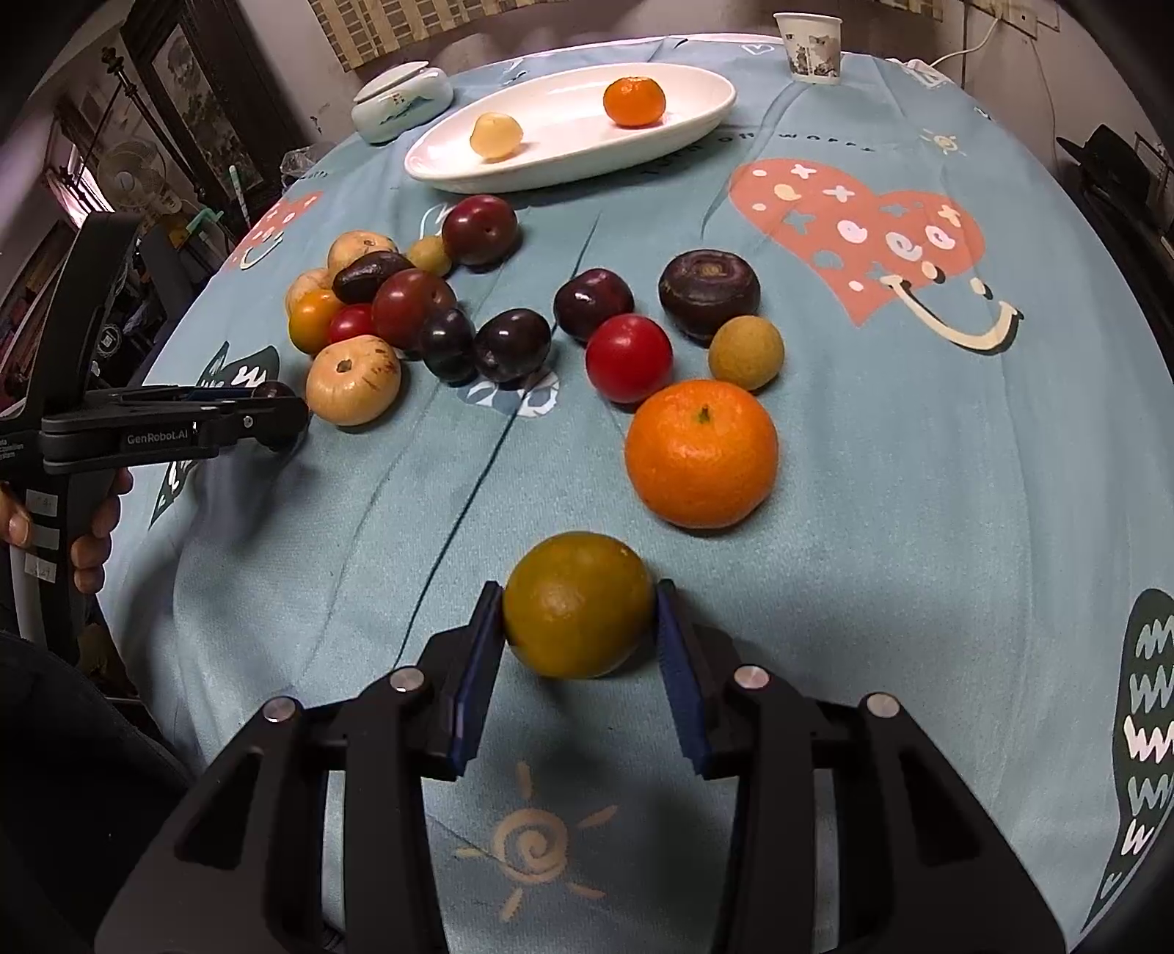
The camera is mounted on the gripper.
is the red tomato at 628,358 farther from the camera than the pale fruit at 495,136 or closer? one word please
closer
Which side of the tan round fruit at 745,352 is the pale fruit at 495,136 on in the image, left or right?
left
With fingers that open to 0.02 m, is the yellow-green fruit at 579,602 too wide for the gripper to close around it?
yep
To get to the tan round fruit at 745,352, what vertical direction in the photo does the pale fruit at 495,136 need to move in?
down
